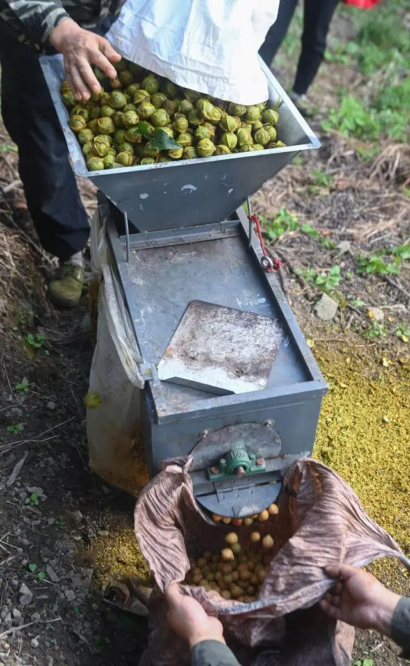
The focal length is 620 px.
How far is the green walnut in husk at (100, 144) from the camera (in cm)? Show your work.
Endpoints: (101, 134), (102, 157)
True span ≈ 8.8 cm
Apparent span = √((102 − 101)² + (157 − 134)²) = 23 px
Depth = focal length × true span ÷ apparent span = 620 × 8.8 ÷ 23 = 237.2 cm
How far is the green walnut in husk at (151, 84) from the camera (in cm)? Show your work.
Endpoints: (143, 78), (158, 90)
True span ≈ 7.9 cm
Apparent span = √((158 − 143)² + (90 − 78)²) = 19 px
Depth = focal length × true span ÷ apparent span = 620 × 7.9 ÷ 19 = 257.8 cm
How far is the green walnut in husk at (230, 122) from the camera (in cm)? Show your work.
Endpoints: (220, 121), (238, 128)
True span ≈ 7.7 cm
Apparent span = √((238 − 220)² + (128 − 121)²) = 19 px
Depth = focal length × true span ÷ apparent span = 620 × 7.7 ÷ 19 = 251.3 cm
